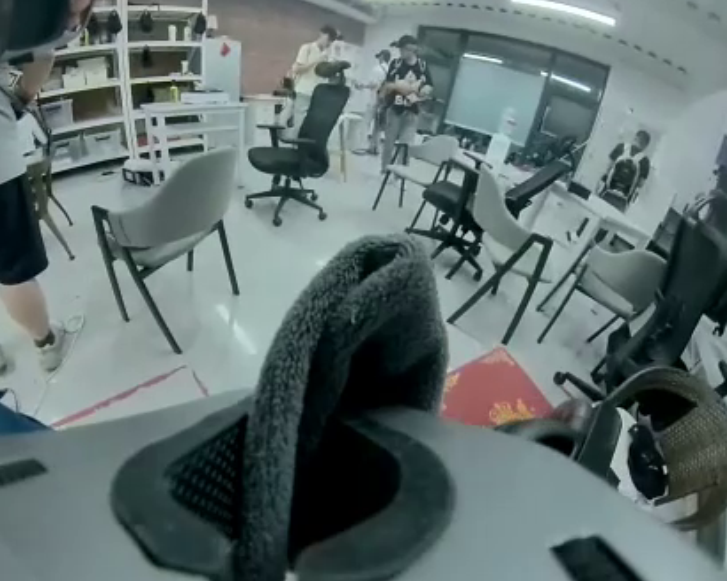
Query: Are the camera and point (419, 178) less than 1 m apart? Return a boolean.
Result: False
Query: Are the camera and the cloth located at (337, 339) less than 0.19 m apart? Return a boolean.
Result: True
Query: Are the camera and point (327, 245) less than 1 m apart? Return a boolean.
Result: False
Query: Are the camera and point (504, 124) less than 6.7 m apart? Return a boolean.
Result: True
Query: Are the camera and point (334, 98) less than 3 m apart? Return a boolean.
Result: True
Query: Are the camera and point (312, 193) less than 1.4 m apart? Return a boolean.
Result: False
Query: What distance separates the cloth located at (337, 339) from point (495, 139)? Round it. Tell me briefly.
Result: About 5.2 m.
